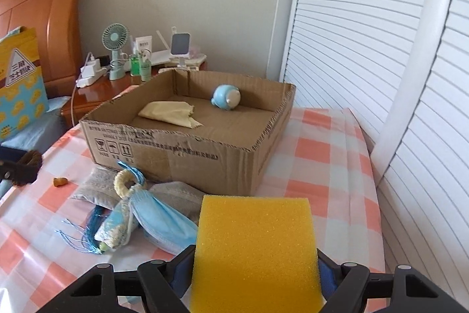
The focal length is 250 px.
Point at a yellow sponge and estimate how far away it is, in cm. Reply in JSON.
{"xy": [256, 268], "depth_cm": 12.0}
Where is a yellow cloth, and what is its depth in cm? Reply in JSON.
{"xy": [171, 112], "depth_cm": 36.9}
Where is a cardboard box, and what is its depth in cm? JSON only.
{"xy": [223, 156], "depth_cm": 23.6}
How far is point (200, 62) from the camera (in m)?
0.794
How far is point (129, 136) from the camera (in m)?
0.252
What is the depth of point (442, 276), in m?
0.246
